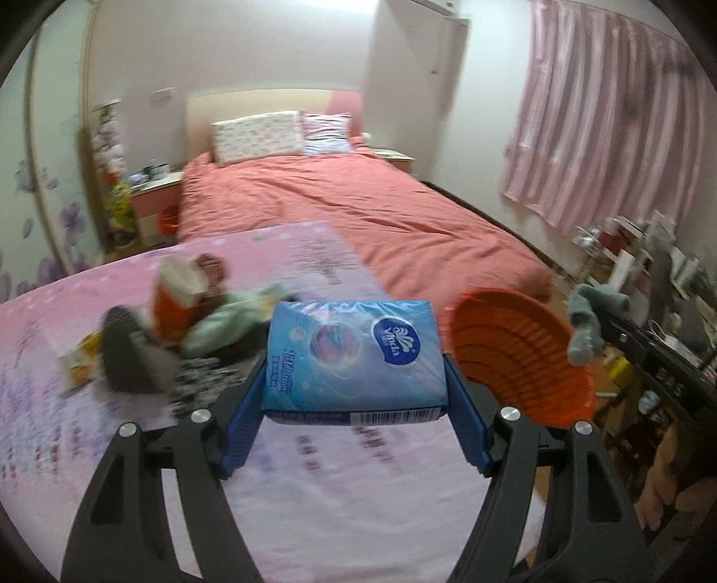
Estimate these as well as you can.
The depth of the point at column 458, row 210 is one hundred thirty-six centimetres.
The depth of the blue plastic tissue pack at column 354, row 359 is eleven centimetres.
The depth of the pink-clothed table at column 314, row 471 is nineteen centimetres.
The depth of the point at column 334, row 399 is ten centimetres.
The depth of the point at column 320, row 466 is nineteen centimetres.
